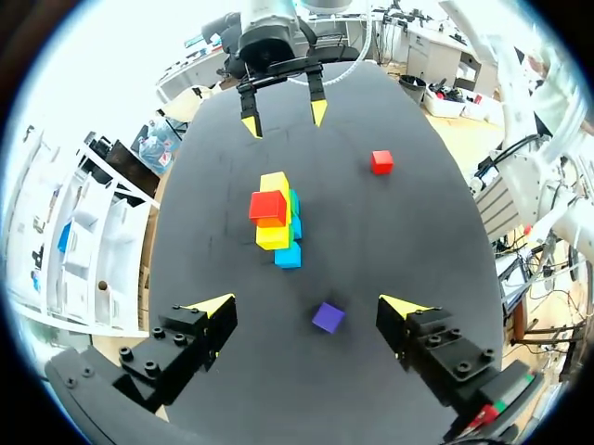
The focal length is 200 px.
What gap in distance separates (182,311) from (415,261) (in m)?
0.283

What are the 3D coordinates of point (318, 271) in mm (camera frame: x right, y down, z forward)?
(18, 64, 274)

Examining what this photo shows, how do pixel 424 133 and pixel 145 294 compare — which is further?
pixel 145 294

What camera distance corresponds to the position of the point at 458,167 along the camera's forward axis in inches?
11.56

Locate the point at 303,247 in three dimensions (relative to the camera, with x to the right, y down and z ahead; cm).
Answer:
(-0.3, 3.2, 29.1)

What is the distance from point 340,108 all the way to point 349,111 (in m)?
0.027

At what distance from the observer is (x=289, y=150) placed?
0.372 m

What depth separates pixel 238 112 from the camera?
47.7 centimetres

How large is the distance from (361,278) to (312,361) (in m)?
0.138

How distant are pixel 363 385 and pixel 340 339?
8.3 centimetres

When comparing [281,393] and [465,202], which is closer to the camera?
[281,393]

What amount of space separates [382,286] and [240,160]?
36.0 centimetres

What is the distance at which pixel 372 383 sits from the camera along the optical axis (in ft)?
0.641

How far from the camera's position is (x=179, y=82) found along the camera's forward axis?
1932 mm

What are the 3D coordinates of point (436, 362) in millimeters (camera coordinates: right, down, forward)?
(43, 45, 42)

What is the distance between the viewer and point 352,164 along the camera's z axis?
33.3cm

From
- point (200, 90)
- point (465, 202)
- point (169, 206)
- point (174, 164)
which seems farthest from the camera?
point (200, 90)

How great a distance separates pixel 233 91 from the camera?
55.8cm

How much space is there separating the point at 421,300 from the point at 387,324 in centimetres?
19.3

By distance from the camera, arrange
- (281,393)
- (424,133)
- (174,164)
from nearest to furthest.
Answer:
(281,393)
(424,133)
(174,164)

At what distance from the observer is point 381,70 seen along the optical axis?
18.57 inches

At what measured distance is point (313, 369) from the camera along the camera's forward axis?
0.219 meters

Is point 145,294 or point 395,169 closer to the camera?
point 395,169
